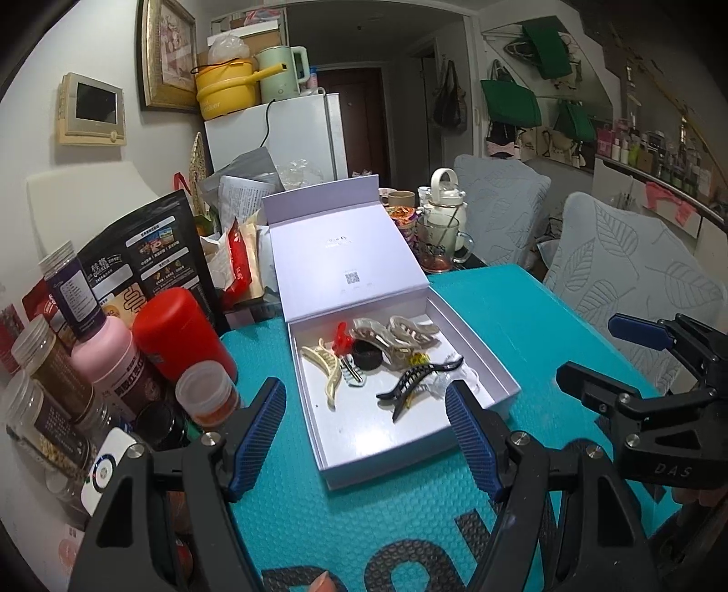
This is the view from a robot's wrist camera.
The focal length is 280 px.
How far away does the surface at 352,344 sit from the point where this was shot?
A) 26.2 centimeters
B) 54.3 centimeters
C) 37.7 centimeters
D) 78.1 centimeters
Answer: C)
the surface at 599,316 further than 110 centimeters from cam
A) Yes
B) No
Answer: B)
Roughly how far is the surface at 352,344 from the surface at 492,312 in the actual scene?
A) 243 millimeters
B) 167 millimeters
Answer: A)
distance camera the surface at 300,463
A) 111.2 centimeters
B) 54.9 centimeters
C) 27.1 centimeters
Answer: C)
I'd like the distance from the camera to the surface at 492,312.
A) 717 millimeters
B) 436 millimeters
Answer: B)
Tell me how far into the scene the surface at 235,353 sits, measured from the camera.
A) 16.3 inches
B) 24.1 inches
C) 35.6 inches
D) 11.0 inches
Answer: A)
